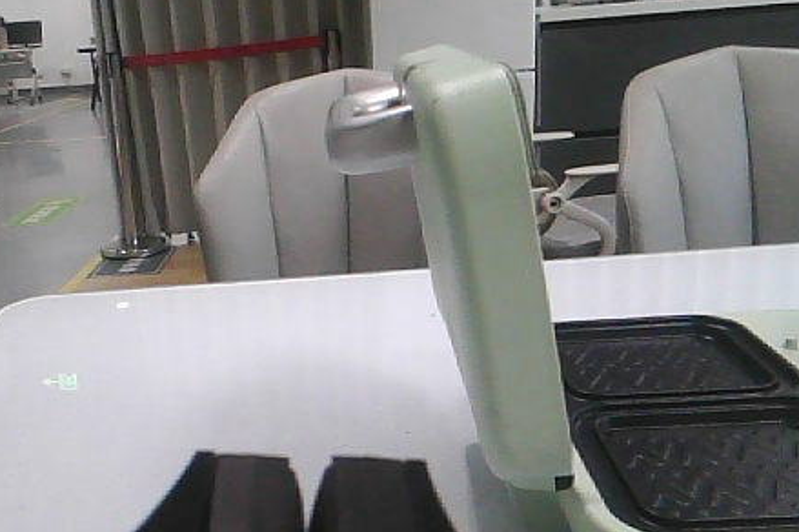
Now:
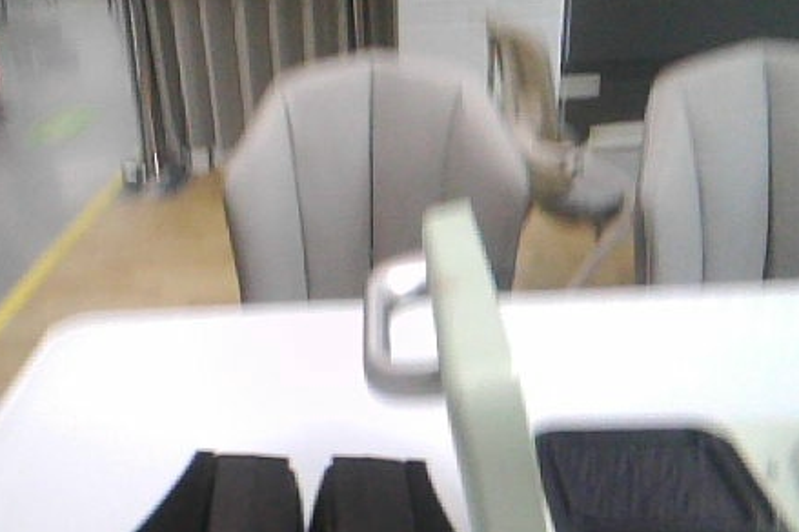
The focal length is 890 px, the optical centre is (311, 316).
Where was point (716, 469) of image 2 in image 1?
[728, 348]
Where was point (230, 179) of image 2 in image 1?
[201, 191]
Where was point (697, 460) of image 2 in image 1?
[706, 343]
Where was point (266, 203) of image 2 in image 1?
[239, 217]
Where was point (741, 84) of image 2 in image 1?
[715, 82]
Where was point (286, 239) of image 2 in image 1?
[261, 257]
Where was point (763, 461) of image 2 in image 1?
[780, 340]
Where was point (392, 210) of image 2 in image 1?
[369, 226]
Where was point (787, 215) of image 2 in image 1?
[772, 211]
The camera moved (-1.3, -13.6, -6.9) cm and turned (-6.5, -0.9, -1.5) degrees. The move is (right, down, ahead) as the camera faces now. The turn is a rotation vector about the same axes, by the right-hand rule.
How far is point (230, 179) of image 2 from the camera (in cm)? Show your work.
Same point in image 1: (201, 191)
Lens distortion: small
With the camera's turn undone = (201, 191) rotated by (6.5, 0.9, 1.5) degrees = (218, 84)
Parallax in y = 84 - 179 = -95 px
Pixels from centre = 84 - 316 = -232 px
Depth = (focal length * move down - pixels from centre * move ahead) / parallax = (890 * (-13.6) - (-232) * (-6.9)) / (-95) = (-12104 - 1600.8) / (-95) = -13704.8 / (-95) = 144.3 cm
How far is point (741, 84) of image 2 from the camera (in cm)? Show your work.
Same point in image 1: (715, 82)
Lens distortion: small
With the camera's turn undone = (715, 82) rotated by (6.5, 0.9, 1.5) degrees = (755, -20)
Parallax in y = -20 - 84 = -104 px
Pixels from centre = -20 - 316 = -336 px
Depth = (focal length * move down - pixels from centre * move ahead) / parallax = (890 * (-13.6) - (-336) * (-6.9)) / (-104) = (-12104 - 2318.4) / (-104) = -14422.4 / (-104) = 138.7 cm
